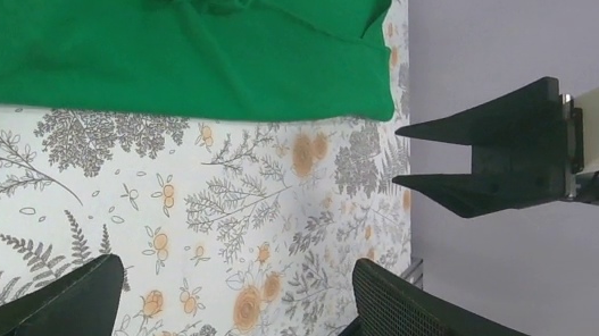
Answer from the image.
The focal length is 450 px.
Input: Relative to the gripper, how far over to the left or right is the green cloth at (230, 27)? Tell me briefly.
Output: For the green cloth: 0.6 centimeters to the left.
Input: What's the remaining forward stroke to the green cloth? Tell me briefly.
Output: About 25.8 centimeters, forward only.
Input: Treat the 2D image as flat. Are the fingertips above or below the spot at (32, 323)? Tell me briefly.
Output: In the 2D image, the fingertips are above the spot at (32, 323).
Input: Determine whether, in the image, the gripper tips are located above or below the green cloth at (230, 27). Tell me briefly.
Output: In the image, the gripper tips are below the green cloth at (230, 27).
